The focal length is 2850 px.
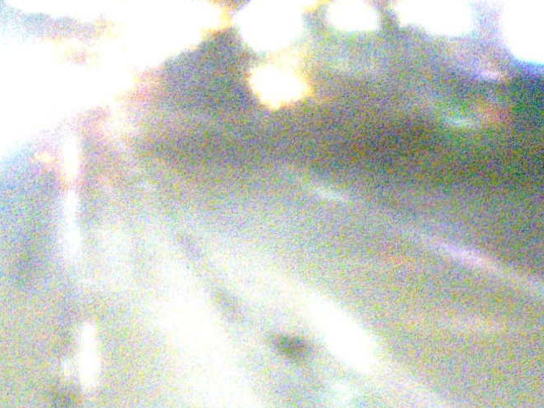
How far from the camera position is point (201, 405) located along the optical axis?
13.3 meters

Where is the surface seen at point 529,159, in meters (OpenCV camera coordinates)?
(3.35, -0.59, 37.36)

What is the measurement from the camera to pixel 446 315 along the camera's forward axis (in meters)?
18.9

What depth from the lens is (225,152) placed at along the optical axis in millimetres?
65710

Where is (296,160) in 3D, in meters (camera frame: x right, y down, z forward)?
(0.56, -0.98, 65.71)

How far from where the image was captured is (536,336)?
17.1m

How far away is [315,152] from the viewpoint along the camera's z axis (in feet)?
215

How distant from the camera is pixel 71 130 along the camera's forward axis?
7839 cm

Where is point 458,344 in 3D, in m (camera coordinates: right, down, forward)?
(1.08, 0.81, 16.65)

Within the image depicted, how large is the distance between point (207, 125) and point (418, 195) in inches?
1110

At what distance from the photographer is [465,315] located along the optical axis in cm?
1899

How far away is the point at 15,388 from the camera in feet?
45.2

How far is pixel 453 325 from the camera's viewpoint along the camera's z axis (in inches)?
713
